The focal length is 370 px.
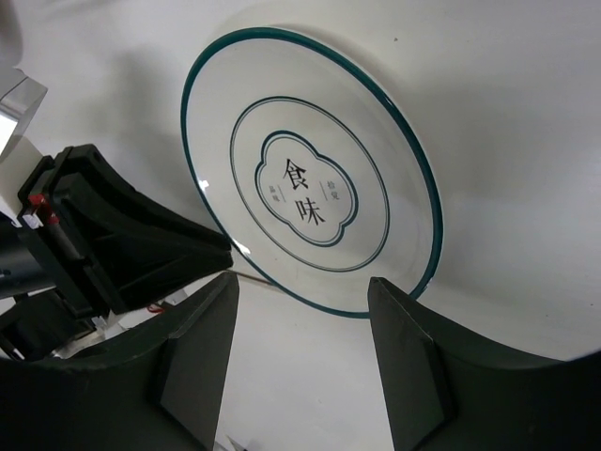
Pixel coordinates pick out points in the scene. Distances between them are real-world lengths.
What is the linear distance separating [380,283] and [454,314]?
10.0 centimetres

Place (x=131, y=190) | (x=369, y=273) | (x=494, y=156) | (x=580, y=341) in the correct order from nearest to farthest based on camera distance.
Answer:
(x=494, y=156)
(x=580, y=341)
(x=369, y=273)
(x=131, y=190)

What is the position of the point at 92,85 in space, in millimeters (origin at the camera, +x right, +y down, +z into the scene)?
(-184, -123, 313)

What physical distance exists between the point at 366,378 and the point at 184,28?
27.6 cm

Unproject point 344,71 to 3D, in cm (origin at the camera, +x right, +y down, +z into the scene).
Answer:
(1.7, -7.2, 16.7)

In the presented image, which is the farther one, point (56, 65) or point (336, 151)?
point (56, 65)

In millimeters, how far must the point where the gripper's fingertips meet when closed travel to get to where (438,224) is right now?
76

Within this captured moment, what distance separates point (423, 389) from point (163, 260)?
20.9cm

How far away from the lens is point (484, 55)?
0.132 meters

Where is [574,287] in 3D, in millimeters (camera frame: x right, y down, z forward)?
(115, 25, 158)

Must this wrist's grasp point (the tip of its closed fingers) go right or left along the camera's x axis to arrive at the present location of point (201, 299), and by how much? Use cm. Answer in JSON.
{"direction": "left", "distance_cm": 2.9}

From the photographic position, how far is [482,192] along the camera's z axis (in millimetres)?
160

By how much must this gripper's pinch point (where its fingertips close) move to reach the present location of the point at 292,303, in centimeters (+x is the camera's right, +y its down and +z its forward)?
(-0.9, 3.8, 15.3)

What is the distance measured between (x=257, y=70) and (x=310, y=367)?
0.264 metres

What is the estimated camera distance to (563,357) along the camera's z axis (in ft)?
0.589

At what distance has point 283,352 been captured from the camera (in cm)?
36.4

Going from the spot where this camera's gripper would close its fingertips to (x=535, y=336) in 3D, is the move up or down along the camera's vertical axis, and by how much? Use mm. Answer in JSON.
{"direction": "down", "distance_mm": 32}

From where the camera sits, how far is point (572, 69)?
0.391 ft

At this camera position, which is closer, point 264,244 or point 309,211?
point 309,211

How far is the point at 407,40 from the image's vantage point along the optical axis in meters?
0.145

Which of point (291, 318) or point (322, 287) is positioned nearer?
point (322, 287)

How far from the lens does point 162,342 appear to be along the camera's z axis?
0.262 feet

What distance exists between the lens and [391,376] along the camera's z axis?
0.110 m

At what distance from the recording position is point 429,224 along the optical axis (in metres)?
0.184

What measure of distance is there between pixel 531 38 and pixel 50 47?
1.219ft

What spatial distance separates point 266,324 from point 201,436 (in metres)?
0.258

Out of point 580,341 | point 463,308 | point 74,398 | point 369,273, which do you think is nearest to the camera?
point 74,398
